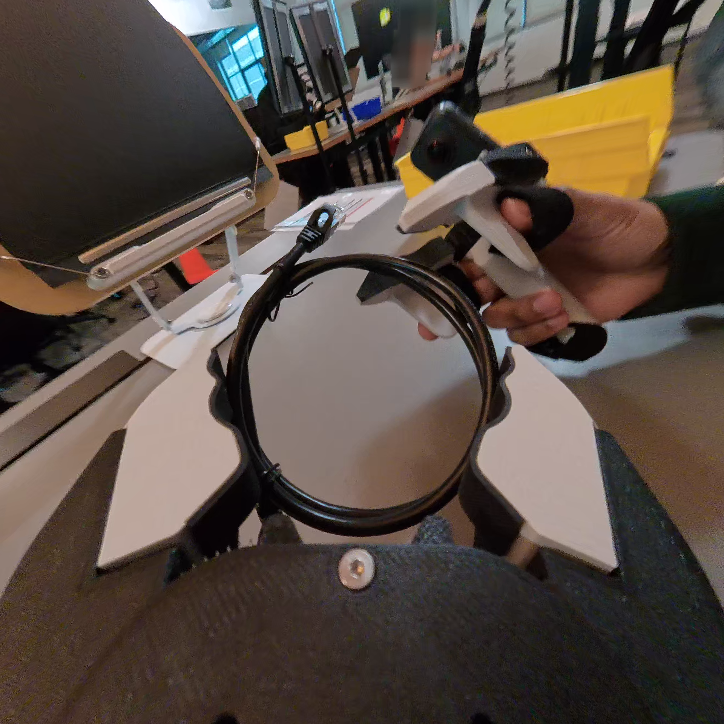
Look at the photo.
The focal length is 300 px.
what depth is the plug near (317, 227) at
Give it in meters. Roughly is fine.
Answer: Depth: 0.14 m.
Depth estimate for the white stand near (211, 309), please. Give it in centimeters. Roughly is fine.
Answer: Roughly 49 cm.
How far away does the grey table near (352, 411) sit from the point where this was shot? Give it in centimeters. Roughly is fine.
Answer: That's 26 cm.
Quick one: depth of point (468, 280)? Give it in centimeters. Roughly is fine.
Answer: The depth is 21 cm.
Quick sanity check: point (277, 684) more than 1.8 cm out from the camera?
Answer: yes
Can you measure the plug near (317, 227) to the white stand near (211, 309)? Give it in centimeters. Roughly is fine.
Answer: Approximately 42 cm.
